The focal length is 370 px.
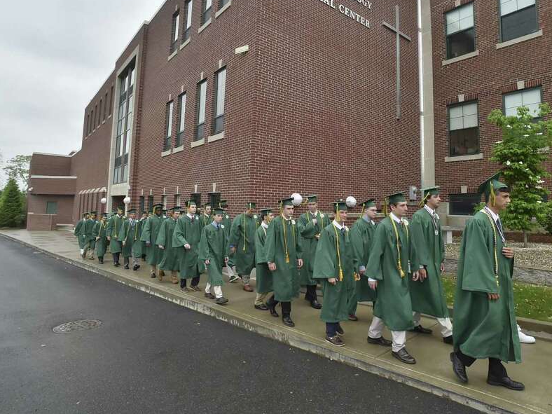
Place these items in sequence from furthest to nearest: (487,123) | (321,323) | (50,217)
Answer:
(50,217) → (487,123) → (321,323)

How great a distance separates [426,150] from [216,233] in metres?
10.5

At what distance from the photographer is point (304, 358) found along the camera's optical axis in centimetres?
523

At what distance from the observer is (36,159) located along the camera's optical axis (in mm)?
47122

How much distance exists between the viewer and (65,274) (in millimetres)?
12904

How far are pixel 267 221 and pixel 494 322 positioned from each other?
4.75m

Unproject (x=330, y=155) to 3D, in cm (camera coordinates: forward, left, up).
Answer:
(1228, -186, 174)

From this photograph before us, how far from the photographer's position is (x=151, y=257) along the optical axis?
37.2ft

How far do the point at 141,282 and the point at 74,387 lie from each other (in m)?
6.28

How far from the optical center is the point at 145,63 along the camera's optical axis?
20.9 m

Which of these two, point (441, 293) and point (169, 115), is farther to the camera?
point (169, 115)

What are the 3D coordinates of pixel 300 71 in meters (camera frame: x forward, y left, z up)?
(11.67, -0.83, 4.38)

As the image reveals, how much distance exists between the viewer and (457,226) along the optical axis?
13.4 meters

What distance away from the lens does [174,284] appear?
1055cm

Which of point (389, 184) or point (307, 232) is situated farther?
point (389, 184)

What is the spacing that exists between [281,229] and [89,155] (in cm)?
3425

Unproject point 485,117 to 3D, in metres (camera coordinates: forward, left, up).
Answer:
(13.11, -7.84, 3.37)

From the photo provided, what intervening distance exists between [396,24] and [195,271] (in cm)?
1266

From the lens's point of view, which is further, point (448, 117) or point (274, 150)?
point (448, 117)

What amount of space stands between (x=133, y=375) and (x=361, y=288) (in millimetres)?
3738

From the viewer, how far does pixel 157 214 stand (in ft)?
39.9

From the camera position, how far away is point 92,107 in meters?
36.9

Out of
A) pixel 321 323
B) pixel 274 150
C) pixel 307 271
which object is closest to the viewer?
pixel 321 323
